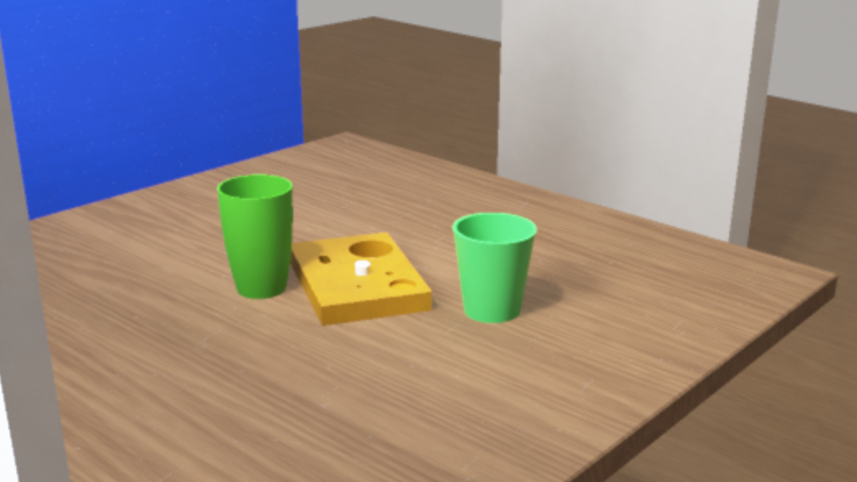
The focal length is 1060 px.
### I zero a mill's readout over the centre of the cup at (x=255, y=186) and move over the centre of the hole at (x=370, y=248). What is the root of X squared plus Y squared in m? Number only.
0.119

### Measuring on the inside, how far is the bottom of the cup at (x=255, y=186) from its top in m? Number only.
0.101

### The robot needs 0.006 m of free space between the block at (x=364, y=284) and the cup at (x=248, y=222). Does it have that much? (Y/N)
Y

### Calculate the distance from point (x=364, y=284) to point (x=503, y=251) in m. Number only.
0.152

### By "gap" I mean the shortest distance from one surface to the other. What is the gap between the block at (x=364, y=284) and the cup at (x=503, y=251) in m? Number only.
0.028

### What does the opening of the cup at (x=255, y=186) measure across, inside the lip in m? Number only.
0.067

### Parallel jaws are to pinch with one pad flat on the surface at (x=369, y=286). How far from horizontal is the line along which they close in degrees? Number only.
90

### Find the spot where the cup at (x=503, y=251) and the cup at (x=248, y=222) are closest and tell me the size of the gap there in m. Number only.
0.160

